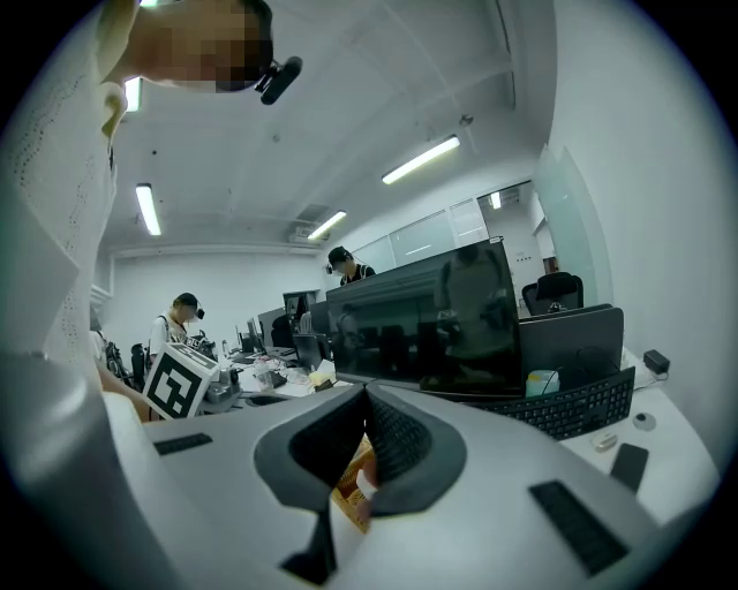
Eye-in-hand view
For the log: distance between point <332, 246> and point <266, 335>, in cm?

342.0cm.

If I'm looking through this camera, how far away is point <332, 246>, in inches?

168.8in.

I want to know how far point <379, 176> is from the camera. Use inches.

119.9in.

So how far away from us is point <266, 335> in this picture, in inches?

49.7in.

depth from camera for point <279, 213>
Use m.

3.462m.

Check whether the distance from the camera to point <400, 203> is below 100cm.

No.

